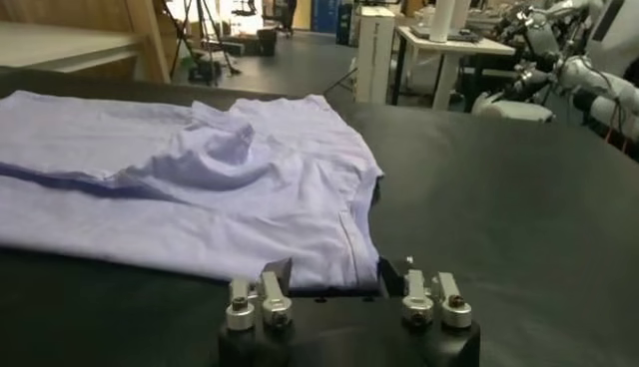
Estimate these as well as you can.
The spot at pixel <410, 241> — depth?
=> Roughly 0.270 m from the viewpoint.
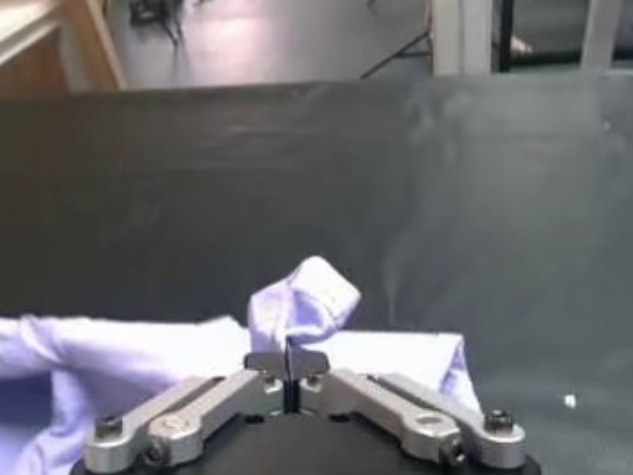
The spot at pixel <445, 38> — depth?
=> Roughly 1.252 m from the viewpoint.
